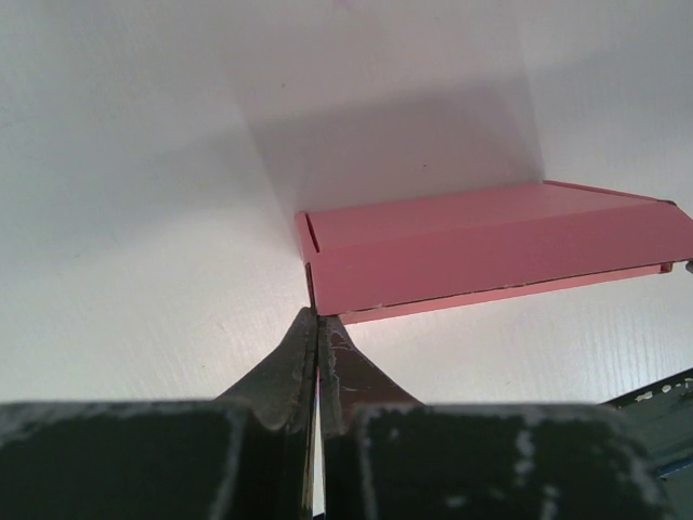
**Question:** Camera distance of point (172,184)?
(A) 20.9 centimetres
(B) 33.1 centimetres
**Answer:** A

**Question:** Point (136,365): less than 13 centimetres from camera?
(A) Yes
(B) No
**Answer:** B

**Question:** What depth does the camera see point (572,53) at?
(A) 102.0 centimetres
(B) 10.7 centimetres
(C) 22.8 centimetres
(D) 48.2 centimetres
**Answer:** C

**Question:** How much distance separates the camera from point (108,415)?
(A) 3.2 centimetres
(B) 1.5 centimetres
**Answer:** A

